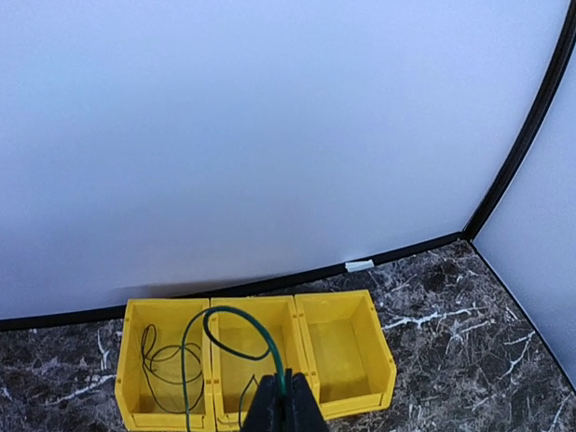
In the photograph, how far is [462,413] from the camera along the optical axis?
0.403 metres

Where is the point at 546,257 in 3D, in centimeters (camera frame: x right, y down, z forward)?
(59.9, 9.4, 56.9)

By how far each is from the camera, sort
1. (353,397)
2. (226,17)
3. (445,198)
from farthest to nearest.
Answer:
(445,198) → (353,397) → (226,17)

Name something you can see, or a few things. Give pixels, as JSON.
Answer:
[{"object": "dark green cable", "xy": [223, 309]}]

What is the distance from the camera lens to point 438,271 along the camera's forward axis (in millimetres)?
637

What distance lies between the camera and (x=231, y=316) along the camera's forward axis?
0.455 metres

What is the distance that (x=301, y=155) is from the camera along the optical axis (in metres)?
0.423

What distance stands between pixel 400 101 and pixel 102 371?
0.591m

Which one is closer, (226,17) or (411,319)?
(226,17)

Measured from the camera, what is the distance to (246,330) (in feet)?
1.575

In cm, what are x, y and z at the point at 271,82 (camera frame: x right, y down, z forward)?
(-1.7, -14.9, 33.6)

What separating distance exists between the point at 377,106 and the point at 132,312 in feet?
1.441

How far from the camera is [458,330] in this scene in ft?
1.735

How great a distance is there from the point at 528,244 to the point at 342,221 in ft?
1.609

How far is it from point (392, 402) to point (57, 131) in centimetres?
57.6

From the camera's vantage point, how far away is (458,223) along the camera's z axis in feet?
2.448

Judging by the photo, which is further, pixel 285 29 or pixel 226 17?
pixel 285 29

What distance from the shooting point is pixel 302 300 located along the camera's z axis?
0.452 m
